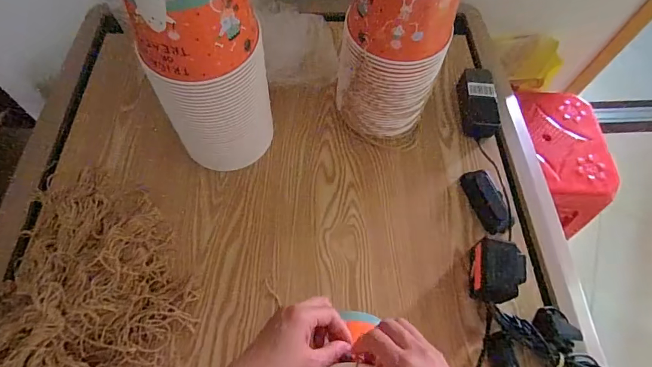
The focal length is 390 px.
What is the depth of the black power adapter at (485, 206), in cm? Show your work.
Edge pixels: (468, 172), (505, 232)
Physical size ≈ 11.9 cm
Size in pixels = sqrt((505 - 468)^2 + (232 - 172)^2) = 70 px
Depth = focal length * physical size / size in pixels = 390 * 11.9 / 70 = 66.3 cm
